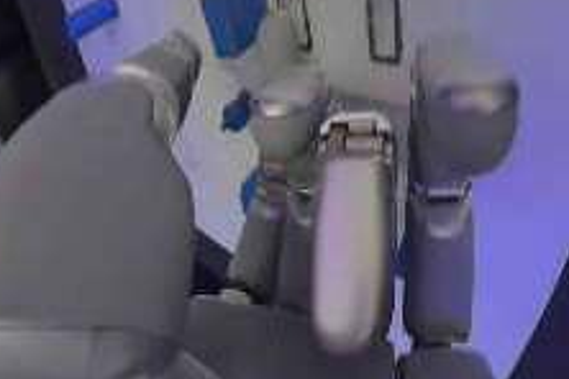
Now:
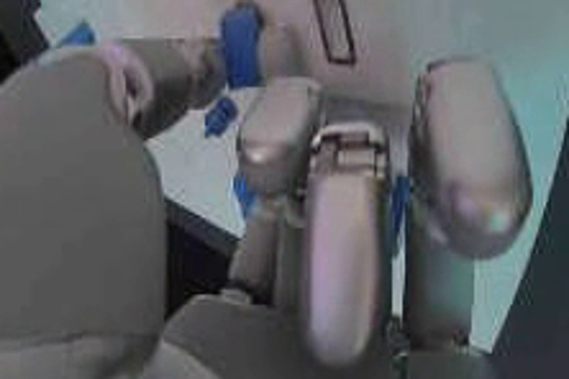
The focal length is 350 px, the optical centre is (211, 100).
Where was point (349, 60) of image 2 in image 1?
[394, 59]
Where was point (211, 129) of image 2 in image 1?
[230, 122]
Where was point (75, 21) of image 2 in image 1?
out of view
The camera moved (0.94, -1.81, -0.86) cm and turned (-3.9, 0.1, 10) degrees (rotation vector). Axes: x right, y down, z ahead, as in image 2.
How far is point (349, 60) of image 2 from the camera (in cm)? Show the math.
Match in image 1: (394, 59)
Lens distortion: too large to triangulate
Estimated depth ≈ 11.8 cm
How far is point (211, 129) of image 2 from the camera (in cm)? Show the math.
Match in image 1: (230, 122)
Lens distortion: too large to triangulate
Estimated depth ≈ 19.6 cm
